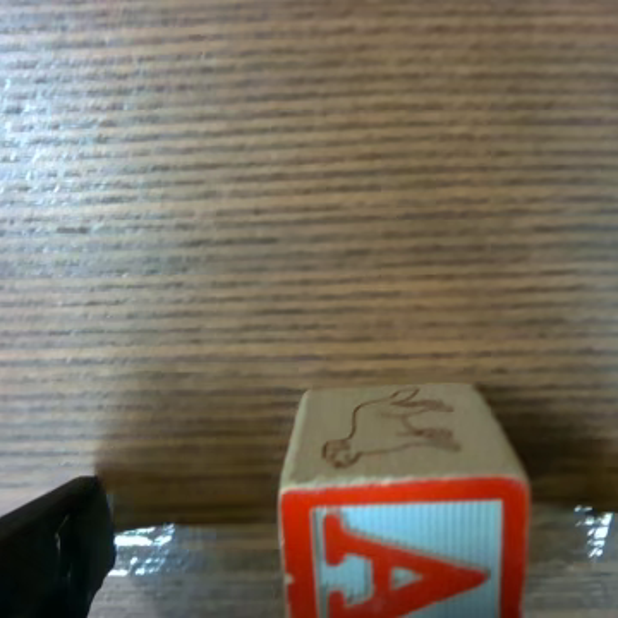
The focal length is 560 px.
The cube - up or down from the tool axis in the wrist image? up
